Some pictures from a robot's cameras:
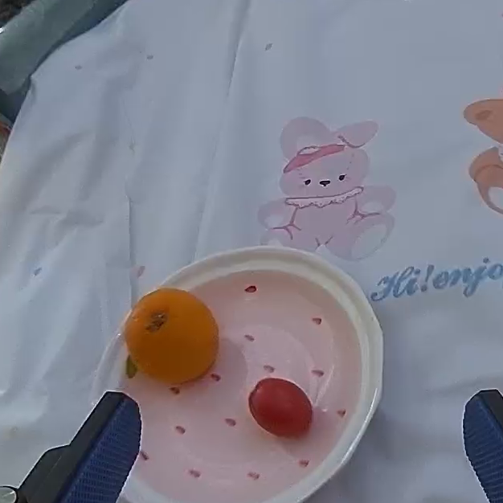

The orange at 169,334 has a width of 7 cm.
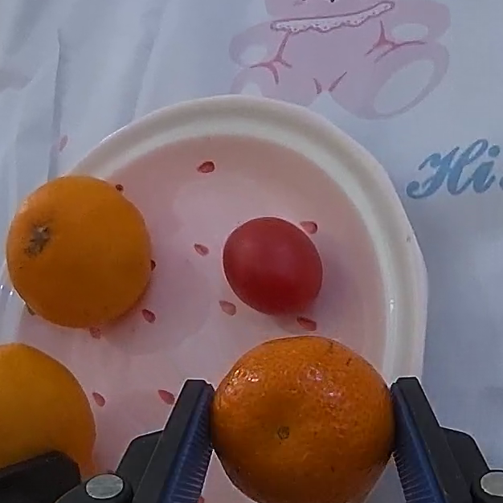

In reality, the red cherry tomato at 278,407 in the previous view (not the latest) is 4 cm wide.
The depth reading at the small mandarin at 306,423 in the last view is 10 cm.
